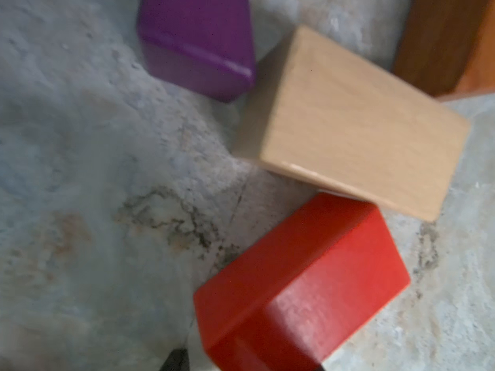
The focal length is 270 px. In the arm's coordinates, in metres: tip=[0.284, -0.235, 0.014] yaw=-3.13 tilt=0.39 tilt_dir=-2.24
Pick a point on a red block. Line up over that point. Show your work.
Red block: at (305, 287)
Going straight down, the gripper lands at: (238, 359)
Error right in the image ~ 0.012 m
Error up in the image ~ 0.035 m
Image right, in the arm's axes = (cos(yaw), sin(yaw)) = (cos(-3.13), sin(-3.13)) = (-1.000, -0.012)
Image up, in the arm's axes = (-sin(yaw), cos(yaw)) = (0.012, -1.000)
Move = error right * image right + error up * image up = 0.012 * (-1.000, -0.012) + 0.035 * (0.012, -1.000) = (-0.012, -0.035) m
Goal = tip + move = (0.284, -0.235) + (-0.012, -0.035) = (0.272, -0.270) m
Length of the move = sqrt((-0.012)**2 + (-0.035)**2) = 0.037 m
Lined up already (within 0.02 m)? 0.037 >= 0.02, so no
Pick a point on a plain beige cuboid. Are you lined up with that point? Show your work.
Plain beige cuboid: at (339, 126)
Going straight down, the gripper lands at: (238, 359)
Error right in the image ~ 0.020 m
Error up in the image ~ 0.074 m
Image right, in the arm's axes = (cos(yaw), sin(yaw)) = (cos(-3.13), sin(-3.13)) = (-1.000, -0.012)
Image up, in the arm's axes = (-sin(yaw), cos(yaw)) = (0.012, -1.000)
Move = error right * image right + error up * image up = 0.020 * (-1.000, -0.012) + 0.074 * (0.012, -1.000) = (-0.019, -0.074) m
Goal = tip + move = (0.284, -0.235) + (-0.019, -0.074) = (0.265, -0.309) m
Length of the move = sqrt((-0.019)**2 + (-0.074)**2) = 0.076 m
Lined up (within 0.02 m)? 0.076 >= 0.02, so no
